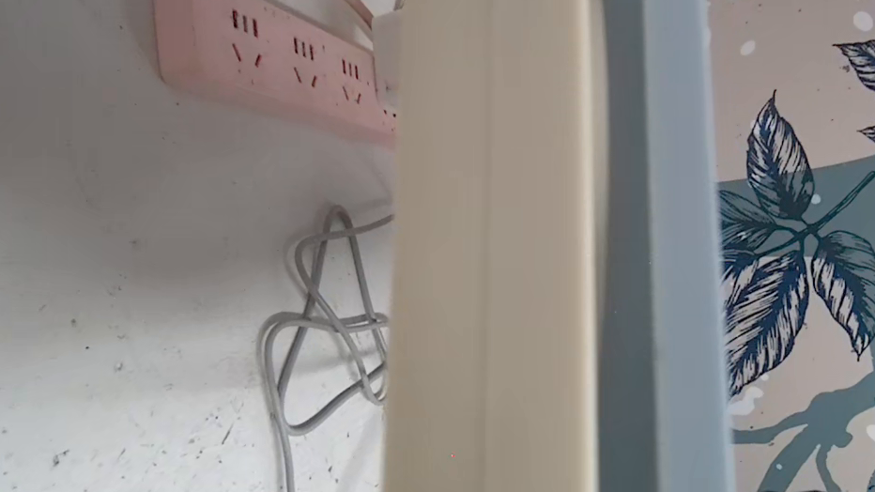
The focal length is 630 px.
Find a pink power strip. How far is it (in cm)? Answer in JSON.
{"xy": [240, 52], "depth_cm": 29.3}
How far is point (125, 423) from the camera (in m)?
0.26
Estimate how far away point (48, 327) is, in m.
0.23
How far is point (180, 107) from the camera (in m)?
0.29
